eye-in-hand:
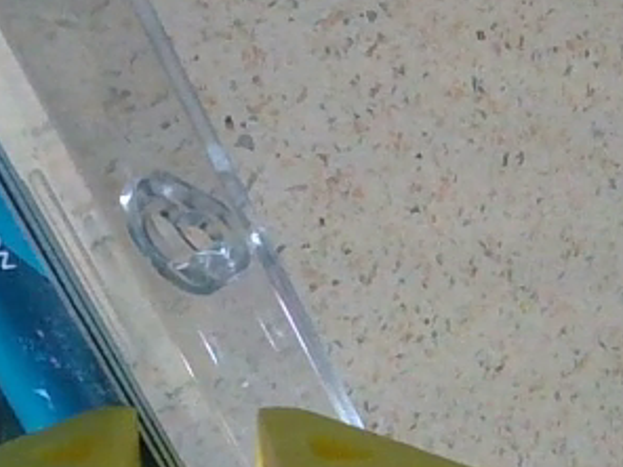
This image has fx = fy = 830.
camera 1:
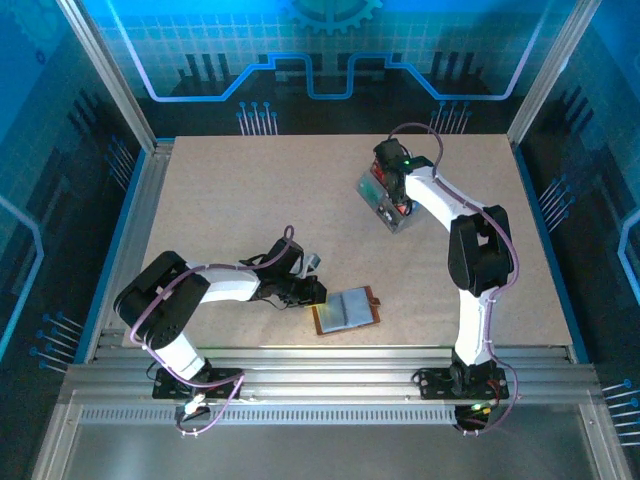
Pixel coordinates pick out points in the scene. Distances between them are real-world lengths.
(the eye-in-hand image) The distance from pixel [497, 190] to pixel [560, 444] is 9 centimetres.
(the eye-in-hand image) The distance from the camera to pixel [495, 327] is 27 centimetres.
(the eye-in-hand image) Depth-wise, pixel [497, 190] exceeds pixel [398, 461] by 19 centimetres.
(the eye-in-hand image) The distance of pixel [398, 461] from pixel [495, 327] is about 20 centimetres.
